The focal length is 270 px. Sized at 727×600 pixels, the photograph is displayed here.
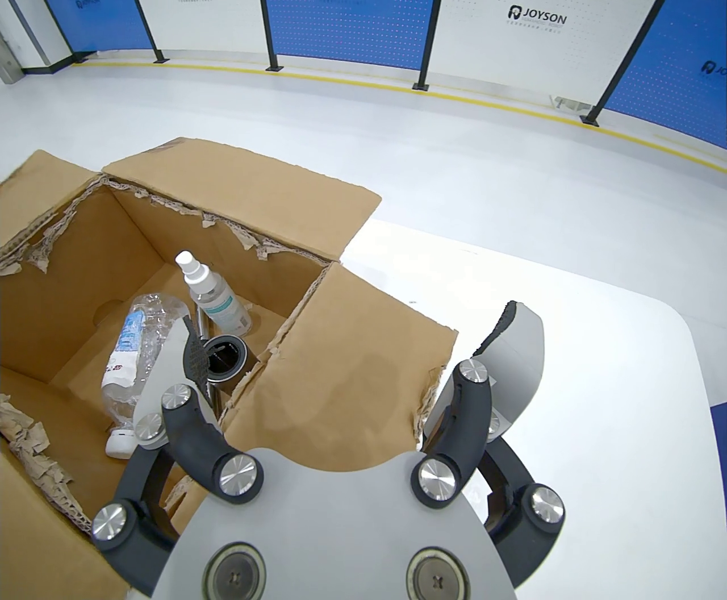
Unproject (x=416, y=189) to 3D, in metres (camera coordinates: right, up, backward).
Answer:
(0.369, 0.613, -1.566)

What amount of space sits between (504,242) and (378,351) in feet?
4.663

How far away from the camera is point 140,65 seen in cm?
261.0

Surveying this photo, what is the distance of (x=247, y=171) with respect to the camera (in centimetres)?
30.4

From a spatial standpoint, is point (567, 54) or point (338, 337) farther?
point (567, 54)

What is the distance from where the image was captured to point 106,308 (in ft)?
1.218

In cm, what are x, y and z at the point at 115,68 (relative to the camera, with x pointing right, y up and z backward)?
(-247.7, 239.3, -259.0)

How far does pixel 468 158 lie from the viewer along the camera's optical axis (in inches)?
69.11

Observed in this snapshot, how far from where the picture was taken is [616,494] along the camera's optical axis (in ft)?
0.902

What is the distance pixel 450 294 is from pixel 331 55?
2.956 metres

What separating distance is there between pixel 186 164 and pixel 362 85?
2644mm

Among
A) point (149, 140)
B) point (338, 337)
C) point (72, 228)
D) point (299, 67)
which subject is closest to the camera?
point (338, 337)

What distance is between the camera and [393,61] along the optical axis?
2.266 metres

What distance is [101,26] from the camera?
2.459 metres

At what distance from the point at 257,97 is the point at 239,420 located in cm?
271.8

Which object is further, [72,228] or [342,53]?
[342,53]

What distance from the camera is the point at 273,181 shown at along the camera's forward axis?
294mm

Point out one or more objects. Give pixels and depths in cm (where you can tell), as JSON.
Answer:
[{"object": "clear plastic bottle", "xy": [133, 348]}, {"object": "small spray bottle", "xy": [213, 297], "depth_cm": 29.9}, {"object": "black cylinder", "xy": [226, 359]}]
